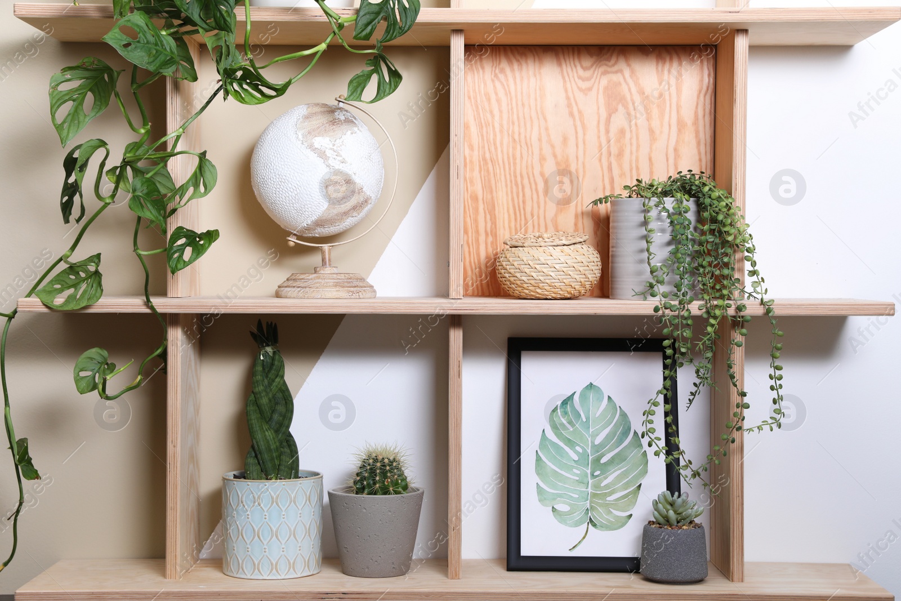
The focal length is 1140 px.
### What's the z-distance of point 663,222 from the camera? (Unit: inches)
about 59.2 inches

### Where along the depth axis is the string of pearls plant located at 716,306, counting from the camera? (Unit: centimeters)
about 145.8 centimeters

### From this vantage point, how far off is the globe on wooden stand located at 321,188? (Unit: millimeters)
about 1494 millimeters

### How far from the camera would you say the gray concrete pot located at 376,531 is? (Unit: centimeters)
about 150.2 centimeters

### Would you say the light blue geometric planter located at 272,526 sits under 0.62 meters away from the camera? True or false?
false

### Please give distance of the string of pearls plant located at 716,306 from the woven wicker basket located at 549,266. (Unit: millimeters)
about 220 millimeters

